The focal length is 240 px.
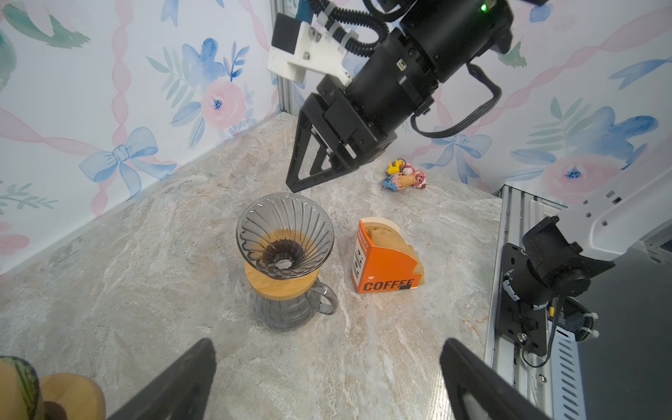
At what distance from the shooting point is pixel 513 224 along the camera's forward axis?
1.780 feet

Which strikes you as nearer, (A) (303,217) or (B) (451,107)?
(A) (303,217)

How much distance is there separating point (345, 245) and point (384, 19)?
357 mm

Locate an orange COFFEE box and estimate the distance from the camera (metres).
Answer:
[385, 268], 0.369 metres

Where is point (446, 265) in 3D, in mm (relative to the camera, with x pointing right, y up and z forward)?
(227, -94, 461)

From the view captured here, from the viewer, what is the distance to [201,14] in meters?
0.525

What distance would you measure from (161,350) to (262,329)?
141 mm

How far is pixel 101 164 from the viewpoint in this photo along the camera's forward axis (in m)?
0.471

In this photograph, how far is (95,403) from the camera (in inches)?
8.02

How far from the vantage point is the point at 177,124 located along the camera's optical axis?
570mm

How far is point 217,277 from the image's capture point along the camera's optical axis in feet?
1.356

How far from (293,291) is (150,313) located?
253mm

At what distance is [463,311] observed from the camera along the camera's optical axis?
0.404 m

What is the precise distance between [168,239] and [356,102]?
0.443 metres

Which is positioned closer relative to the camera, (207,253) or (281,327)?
(281,327)

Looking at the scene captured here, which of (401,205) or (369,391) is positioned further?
(401,205)

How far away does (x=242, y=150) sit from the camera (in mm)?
653

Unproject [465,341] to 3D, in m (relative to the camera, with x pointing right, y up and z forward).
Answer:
(0.214, -0.188, 0.373)

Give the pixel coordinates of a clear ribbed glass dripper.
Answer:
(284, 233)
